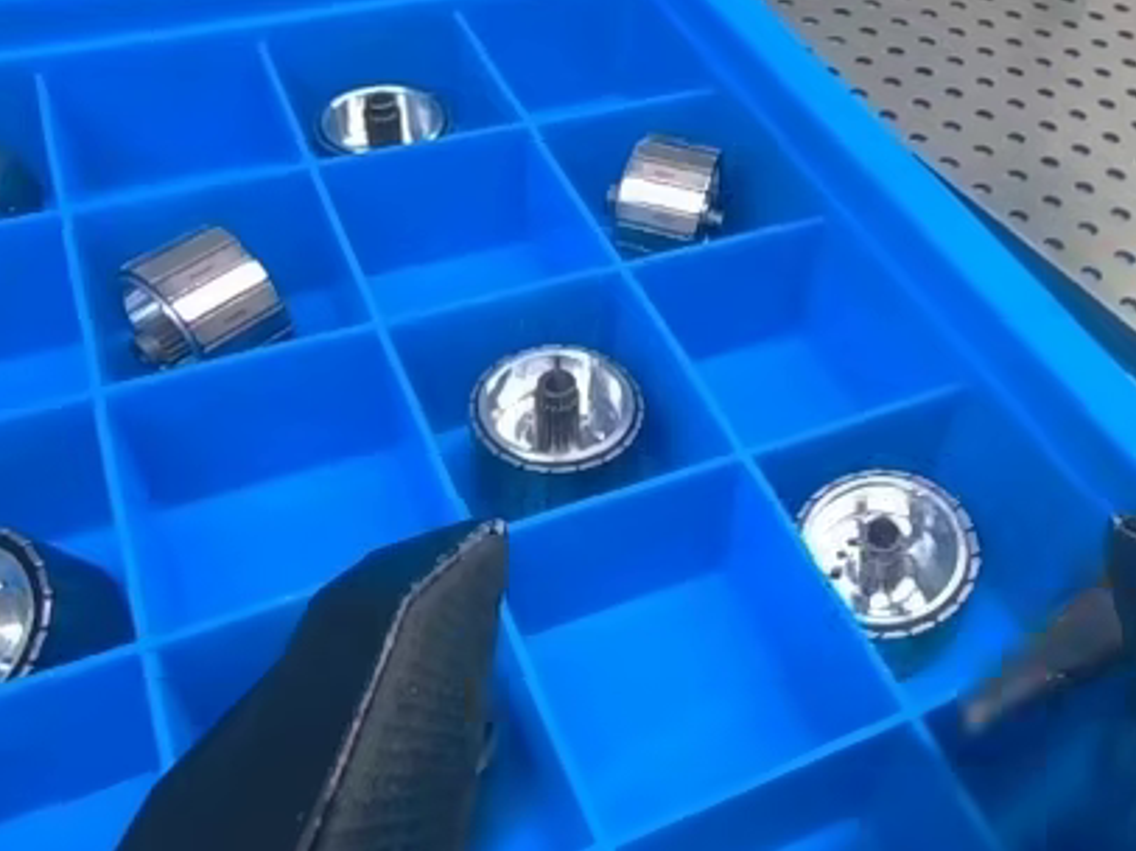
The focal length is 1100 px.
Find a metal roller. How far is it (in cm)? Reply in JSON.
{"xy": [200, 300], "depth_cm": 20.6}
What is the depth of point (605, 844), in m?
0.153
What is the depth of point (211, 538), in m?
0.208
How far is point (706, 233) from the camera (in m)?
0.245
